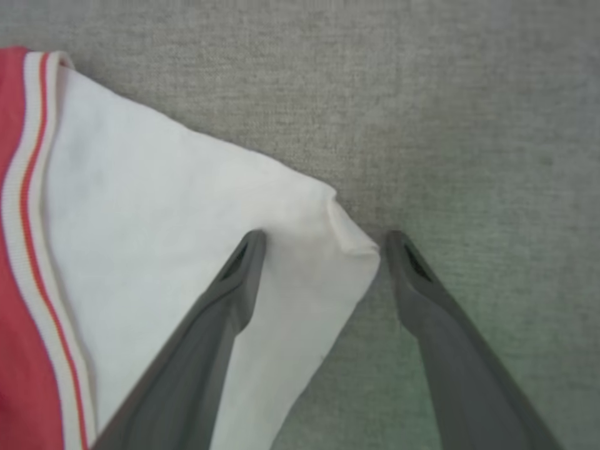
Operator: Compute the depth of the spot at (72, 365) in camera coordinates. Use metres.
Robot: Around 0.118 m.
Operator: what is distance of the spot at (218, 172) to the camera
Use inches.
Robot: The camera is 4.2 in from the spot at (218, 172).
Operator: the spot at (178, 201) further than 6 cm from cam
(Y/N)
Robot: Y
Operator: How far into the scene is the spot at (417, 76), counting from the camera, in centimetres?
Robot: Close to 9.2 cm.
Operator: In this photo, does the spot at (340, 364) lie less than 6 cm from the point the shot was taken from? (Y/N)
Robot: N
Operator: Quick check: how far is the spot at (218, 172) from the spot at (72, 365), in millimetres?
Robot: Looks like 93 mm.
